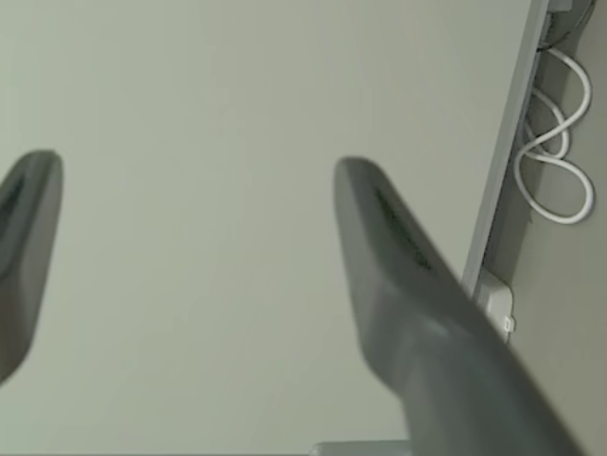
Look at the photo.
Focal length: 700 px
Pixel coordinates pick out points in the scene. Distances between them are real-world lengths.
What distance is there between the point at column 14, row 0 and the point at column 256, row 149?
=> About 12in
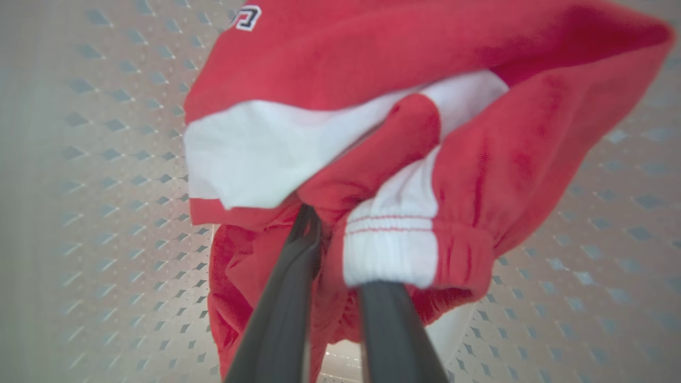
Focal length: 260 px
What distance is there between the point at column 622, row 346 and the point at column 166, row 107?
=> About 9in
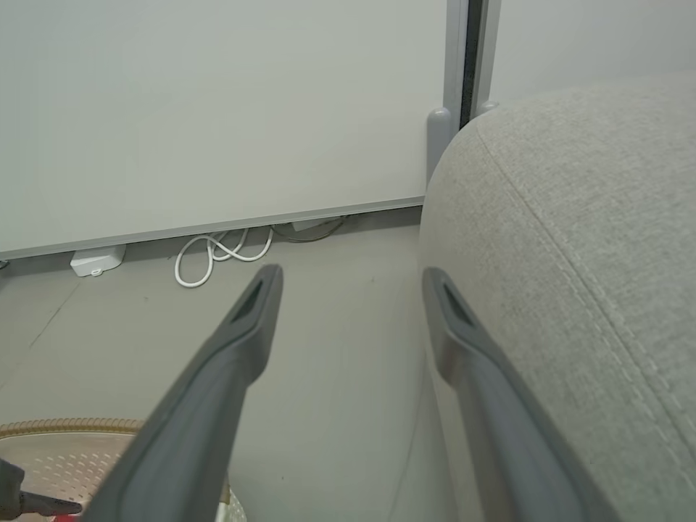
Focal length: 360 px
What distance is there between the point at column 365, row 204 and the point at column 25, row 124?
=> About 22in
